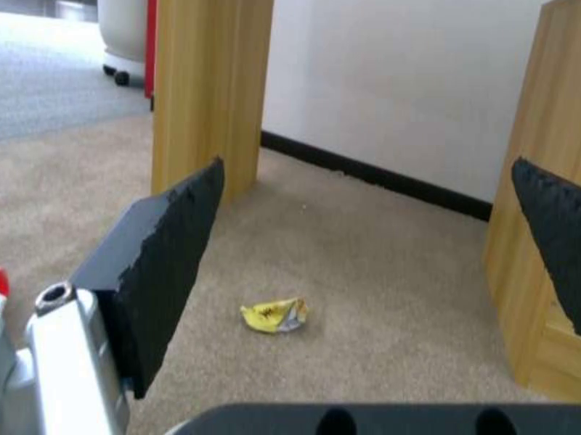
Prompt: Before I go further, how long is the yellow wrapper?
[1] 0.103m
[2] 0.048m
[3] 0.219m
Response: 1

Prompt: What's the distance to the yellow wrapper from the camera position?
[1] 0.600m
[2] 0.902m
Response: 1

